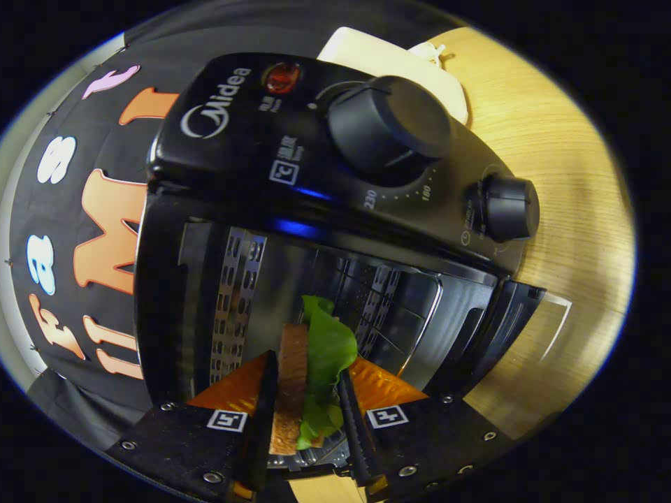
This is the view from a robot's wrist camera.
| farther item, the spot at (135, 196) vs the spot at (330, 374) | the spot at (135, 196) |
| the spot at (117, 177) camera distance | 0.333 meters |
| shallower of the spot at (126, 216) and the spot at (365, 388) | the spot at (365, 388) |
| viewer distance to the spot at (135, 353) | 0.422 meters |
